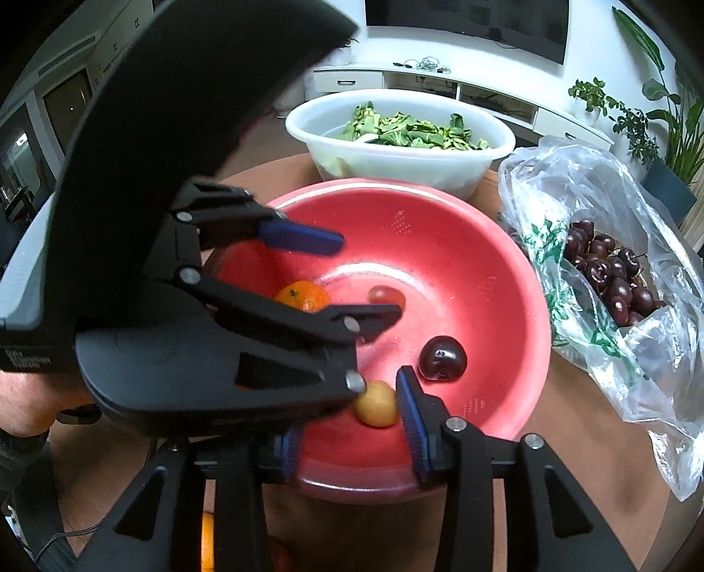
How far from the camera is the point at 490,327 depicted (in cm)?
14.8

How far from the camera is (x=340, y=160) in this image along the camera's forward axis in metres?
0.195

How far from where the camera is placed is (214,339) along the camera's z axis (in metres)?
0.061

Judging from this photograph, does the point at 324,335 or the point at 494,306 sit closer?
the point at 324,335

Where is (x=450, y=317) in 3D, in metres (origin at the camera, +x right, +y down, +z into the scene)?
(0.067, 0.008, 0.178)

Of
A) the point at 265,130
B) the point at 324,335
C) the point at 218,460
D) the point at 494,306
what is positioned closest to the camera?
the point at 218,460

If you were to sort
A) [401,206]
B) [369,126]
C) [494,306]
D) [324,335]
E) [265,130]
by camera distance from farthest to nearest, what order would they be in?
[265,130] > [369,126] > [401,206] > [494,306] > [324,335]

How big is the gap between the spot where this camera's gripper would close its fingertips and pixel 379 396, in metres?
0.016

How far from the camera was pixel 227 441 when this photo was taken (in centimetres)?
6.9

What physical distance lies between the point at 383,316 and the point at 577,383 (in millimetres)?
167

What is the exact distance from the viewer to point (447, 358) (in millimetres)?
144

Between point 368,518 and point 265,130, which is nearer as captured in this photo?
point 368,518

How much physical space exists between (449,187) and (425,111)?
0.617 feet

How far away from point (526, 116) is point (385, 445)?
204.7 centimetres

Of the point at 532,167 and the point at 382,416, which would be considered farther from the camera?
the point at 532,167

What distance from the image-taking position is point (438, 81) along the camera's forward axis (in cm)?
133.1

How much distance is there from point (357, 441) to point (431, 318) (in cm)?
9.7

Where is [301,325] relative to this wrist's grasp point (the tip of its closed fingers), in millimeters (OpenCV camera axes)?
(-18, -30, -41)

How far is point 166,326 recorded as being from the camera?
0.176 feet

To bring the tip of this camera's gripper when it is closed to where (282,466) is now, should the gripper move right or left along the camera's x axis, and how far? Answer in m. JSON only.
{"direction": "left", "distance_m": 0.022}

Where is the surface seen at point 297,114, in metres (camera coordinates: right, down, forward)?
(-0.059, -0.203, 0.230)

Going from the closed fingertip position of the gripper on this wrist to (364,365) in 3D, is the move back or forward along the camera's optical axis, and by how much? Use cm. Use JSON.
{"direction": "forward", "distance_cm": 3.7}

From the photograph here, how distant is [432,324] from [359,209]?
0.322ft

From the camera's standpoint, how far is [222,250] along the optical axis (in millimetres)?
148

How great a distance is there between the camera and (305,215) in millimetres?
184

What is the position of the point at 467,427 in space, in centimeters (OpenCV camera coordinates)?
(3.7, 3.9, 7.4)

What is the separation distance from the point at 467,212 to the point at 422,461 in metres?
0.155
